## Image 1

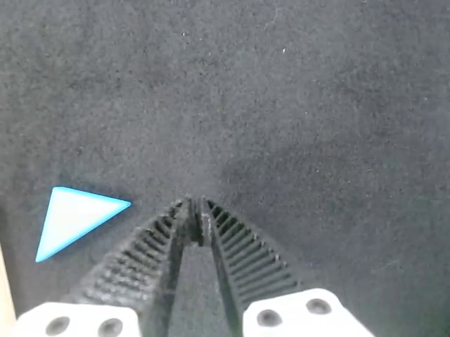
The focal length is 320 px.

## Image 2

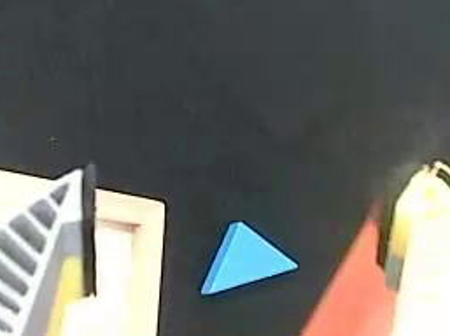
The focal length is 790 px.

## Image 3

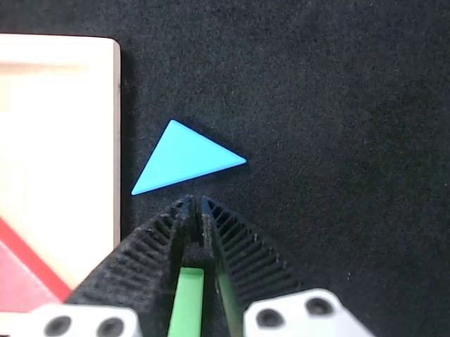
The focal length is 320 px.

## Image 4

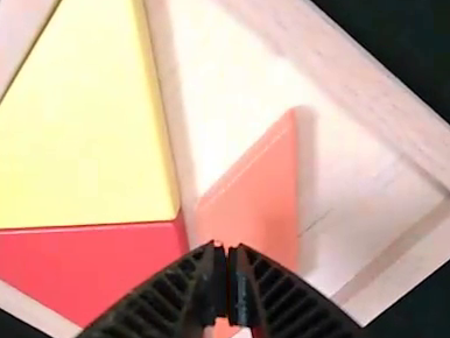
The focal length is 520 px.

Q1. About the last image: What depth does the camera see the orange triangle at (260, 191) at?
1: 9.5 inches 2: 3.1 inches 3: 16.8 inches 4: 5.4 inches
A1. 4

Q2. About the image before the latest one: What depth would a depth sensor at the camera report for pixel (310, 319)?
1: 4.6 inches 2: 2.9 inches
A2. 2

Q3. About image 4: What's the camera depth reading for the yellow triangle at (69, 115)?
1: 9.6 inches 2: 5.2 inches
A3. 2

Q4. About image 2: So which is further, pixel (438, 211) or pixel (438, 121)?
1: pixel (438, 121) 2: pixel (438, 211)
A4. 1

